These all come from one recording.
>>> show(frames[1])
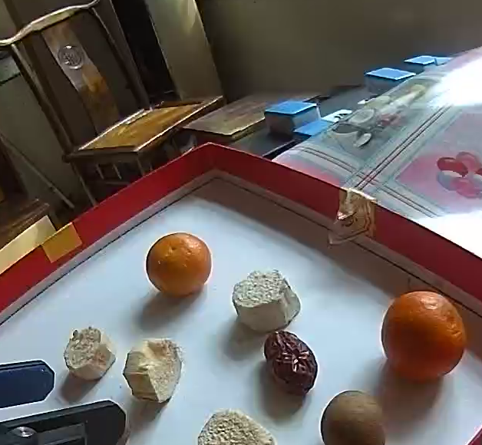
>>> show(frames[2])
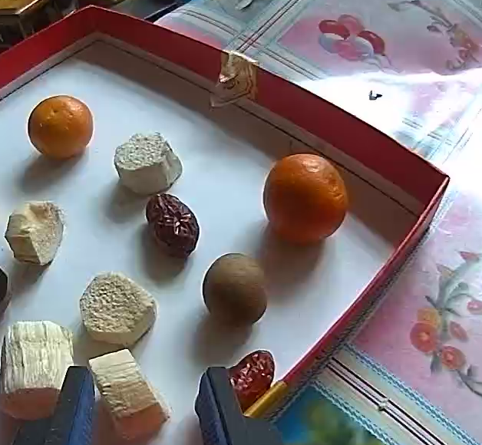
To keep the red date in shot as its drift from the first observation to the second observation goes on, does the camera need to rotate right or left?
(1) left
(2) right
1

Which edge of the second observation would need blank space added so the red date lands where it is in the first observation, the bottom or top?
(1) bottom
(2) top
2

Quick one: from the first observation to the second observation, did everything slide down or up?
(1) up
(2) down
1

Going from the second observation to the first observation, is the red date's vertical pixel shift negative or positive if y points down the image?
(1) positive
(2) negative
1

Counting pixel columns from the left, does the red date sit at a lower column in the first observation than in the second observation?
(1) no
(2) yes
1

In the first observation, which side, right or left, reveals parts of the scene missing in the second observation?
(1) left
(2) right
1

